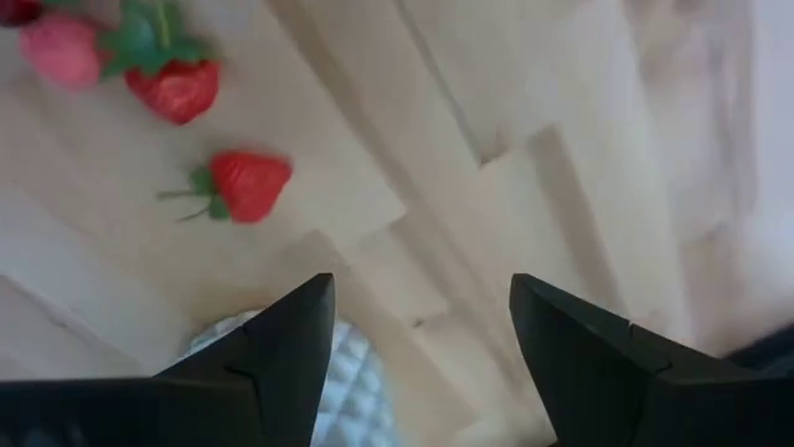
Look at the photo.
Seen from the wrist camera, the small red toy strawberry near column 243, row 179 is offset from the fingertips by three inches to the left.
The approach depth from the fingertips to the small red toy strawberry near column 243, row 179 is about three inches.
